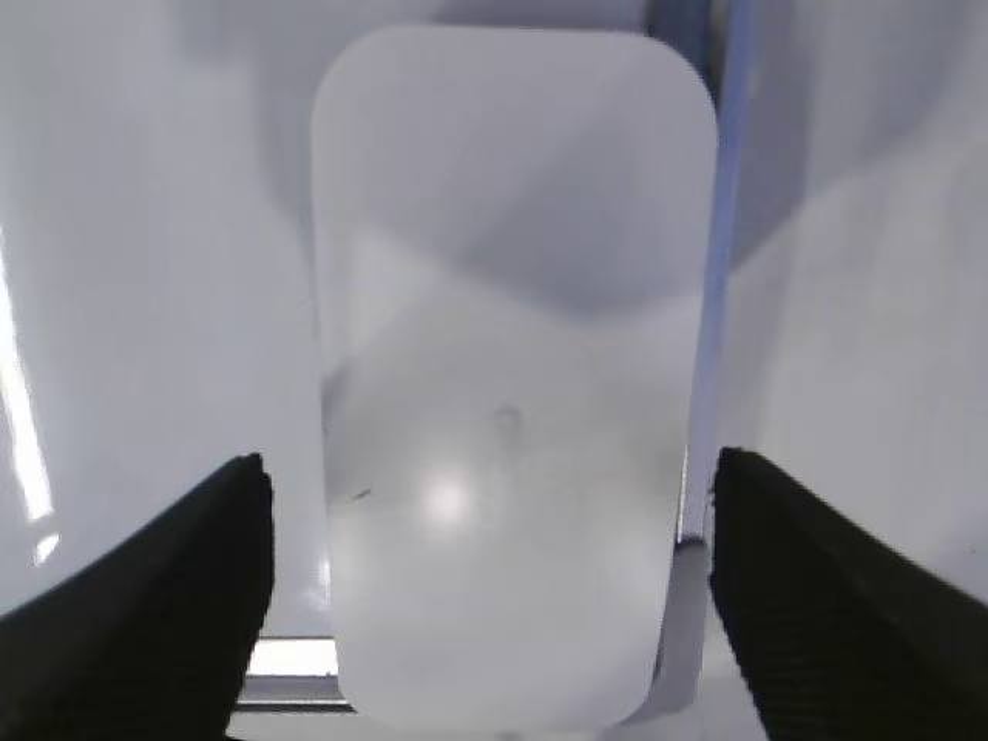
**Question:** Forward distance along the gripper's axis, fingertips to the eraser seen at (510,372)? I need it in millimetres. A rough figure will do. Leave out the unit.
**Answer:** 7

**Question:** how much sideways and how much vertical for the gripper to target the eraser seen at (510,372)
I need it in millimetres. A rough figure will do.
**Answer:** right by 3 / up by 20

